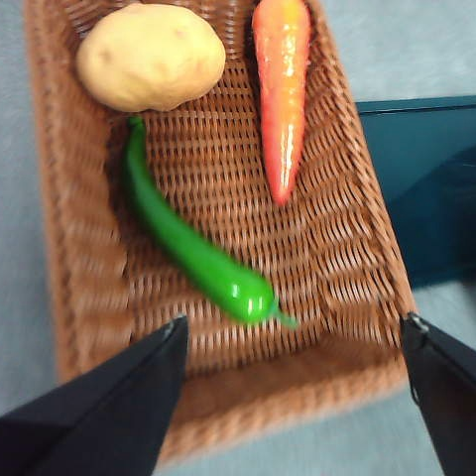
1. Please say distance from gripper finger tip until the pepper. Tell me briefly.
About 15.6 centimetres from the pepper.
